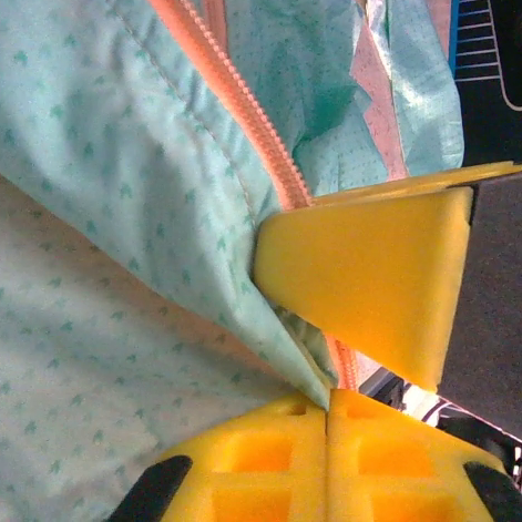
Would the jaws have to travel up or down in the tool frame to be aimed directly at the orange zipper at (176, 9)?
In gripper coordinates, the vertical direction toward the orange zipper at (176, 9) is up.
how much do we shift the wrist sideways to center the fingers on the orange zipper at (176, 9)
For the fingers to line up with the orange zipper at (176, 9), the hand should shift 2.8 cm to the left.
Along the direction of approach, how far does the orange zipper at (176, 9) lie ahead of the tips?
The approach-axis offset between the TCP and the orange zipper at (176, 9) is 2.3 cm.
